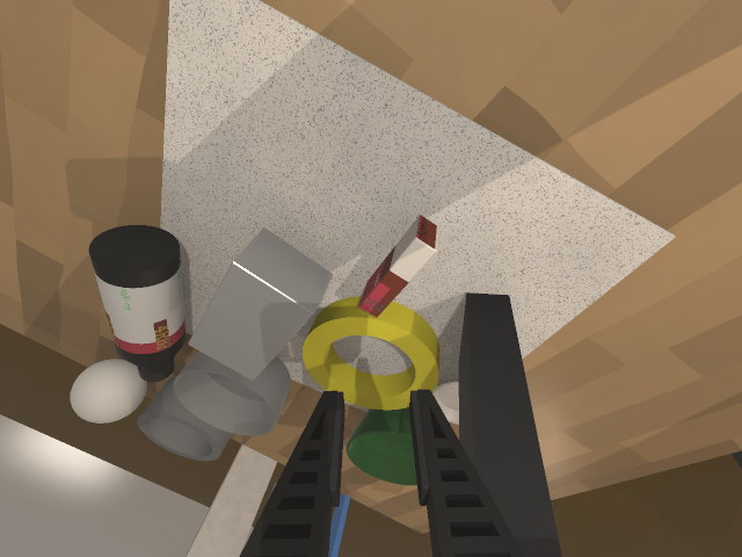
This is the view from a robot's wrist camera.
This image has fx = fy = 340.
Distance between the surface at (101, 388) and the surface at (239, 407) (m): 0.14
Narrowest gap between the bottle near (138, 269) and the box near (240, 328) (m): 0.02
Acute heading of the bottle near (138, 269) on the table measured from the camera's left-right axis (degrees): 73
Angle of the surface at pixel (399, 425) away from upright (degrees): 13
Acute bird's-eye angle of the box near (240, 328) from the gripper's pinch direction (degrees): 54
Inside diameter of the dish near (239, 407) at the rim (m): 0.10
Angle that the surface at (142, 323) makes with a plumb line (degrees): 58
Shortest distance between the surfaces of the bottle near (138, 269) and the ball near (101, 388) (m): 0.05
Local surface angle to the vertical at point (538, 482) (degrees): 0
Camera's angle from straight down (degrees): 38
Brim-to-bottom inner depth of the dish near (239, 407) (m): 0.04
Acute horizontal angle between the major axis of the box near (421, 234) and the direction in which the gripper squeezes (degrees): 58
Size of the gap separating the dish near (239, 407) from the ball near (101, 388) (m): 0.07
